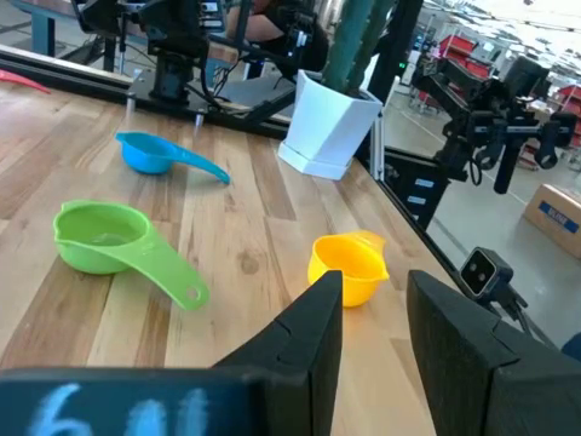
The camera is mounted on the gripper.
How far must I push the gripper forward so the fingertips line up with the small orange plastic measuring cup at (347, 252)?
Looks like 10.5 in.
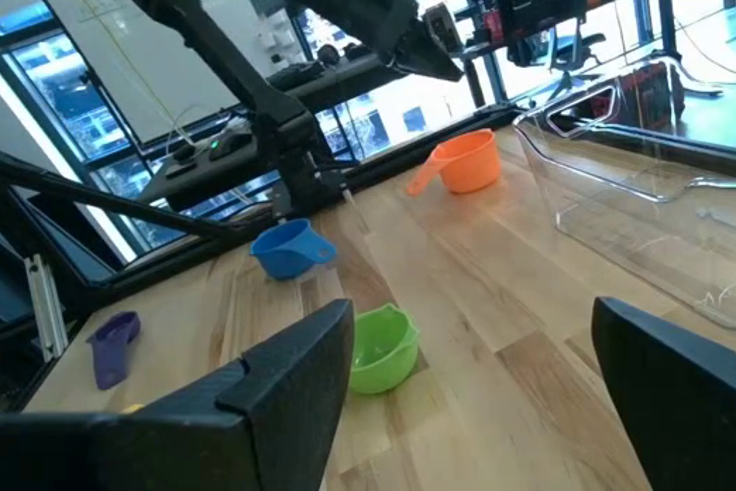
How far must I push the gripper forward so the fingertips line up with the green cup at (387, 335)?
Looks like 8.4 in.
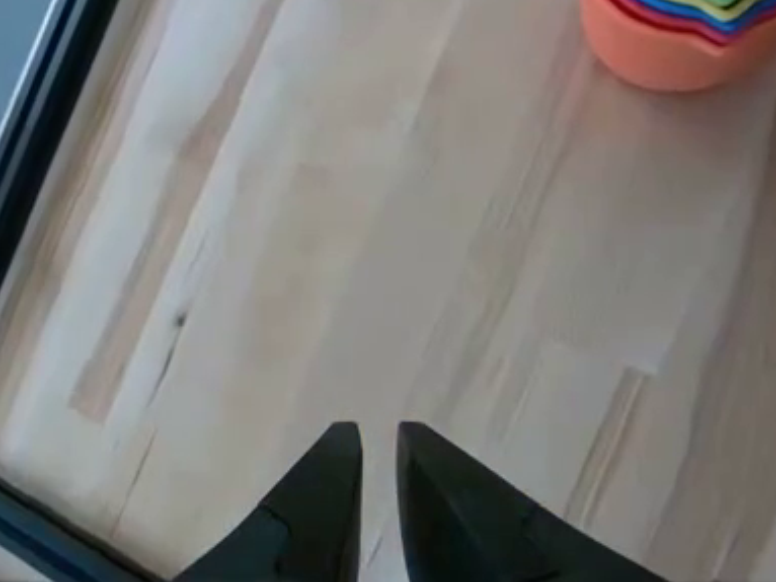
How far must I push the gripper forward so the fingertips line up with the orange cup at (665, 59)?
Looks like 6.3 in.
